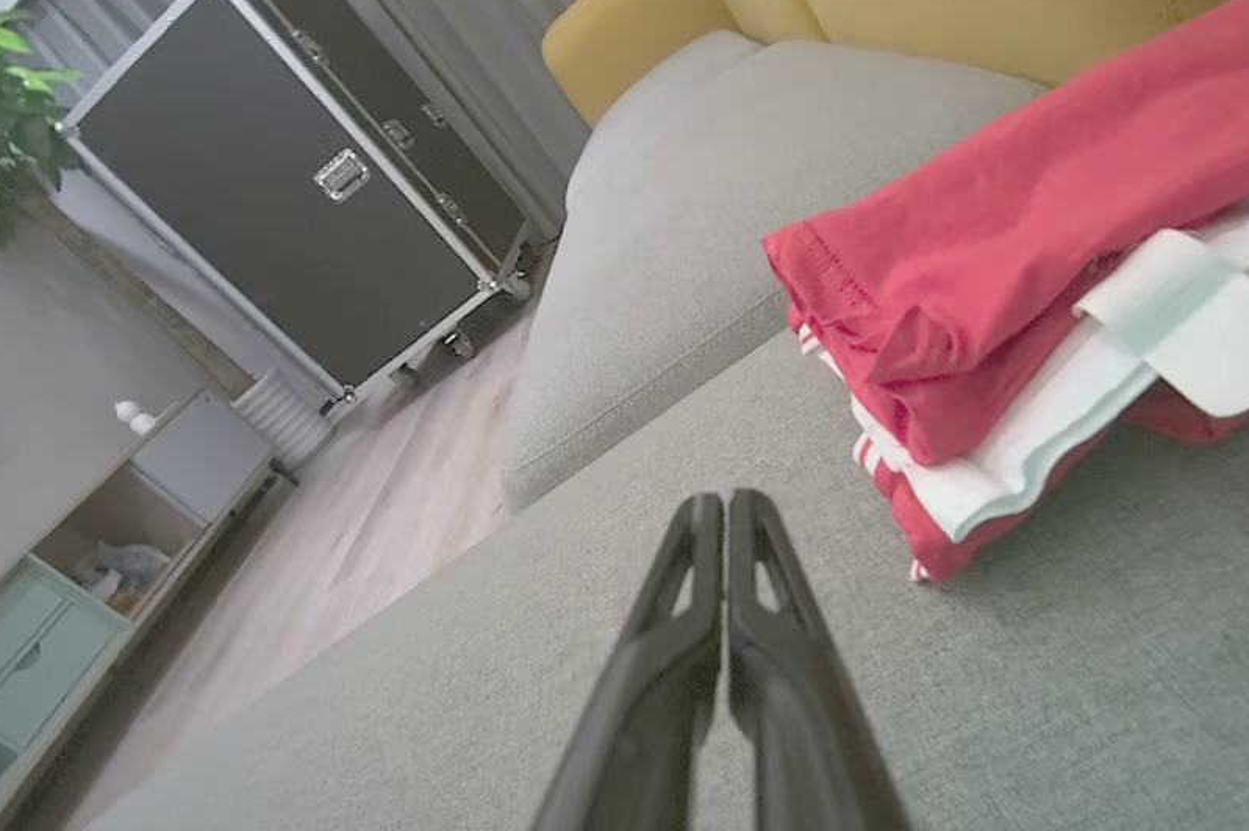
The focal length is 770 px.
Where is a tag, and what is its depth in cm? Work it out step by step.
Location: (1213, 328)
Endpoints: (1173, 386), (1247, 275)
Size in pixels = √((1247 − 1173)² + (386 − 275)²) = 133 px
Actual size ≈ 2.8 cm
Depth = focal length × actual size / size in pixels = 770 × 2.8 / 133 = 16.2 cm
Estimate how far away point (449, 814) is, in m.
0.256
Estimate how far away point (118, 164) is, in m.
2.248
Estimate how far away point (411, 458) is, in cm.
218.1
